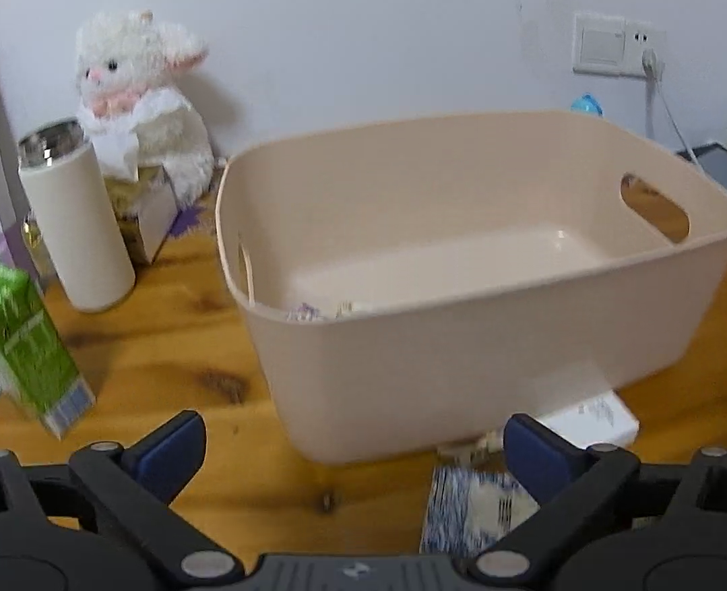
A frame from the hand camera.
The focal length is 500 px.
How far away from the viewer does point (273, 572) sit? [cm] 5.8 cm
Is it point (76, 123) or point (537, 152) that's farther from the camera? point (537, 152)
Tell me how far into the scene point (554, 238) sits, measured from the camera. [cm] 41.8 cm
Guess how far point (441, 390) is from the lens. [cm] 22.2 cm
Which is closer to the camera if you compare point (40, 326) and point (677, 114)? point (40, 326)
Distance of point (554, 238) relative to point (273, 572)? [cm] 41.1 cm
